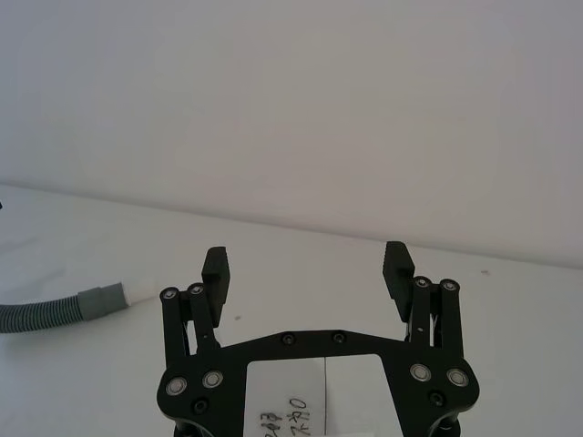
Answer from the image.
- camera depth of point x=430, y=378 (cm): 10.9
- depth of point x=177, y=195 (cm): 59.5
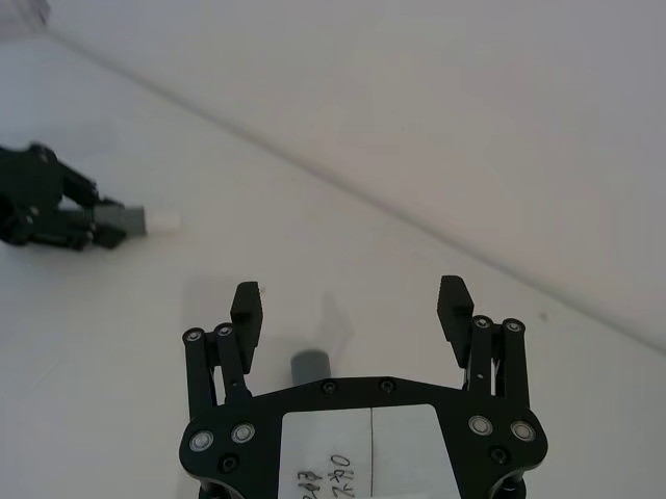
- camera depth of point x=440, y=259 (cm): 46.3
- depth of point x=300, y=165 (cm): 51.1
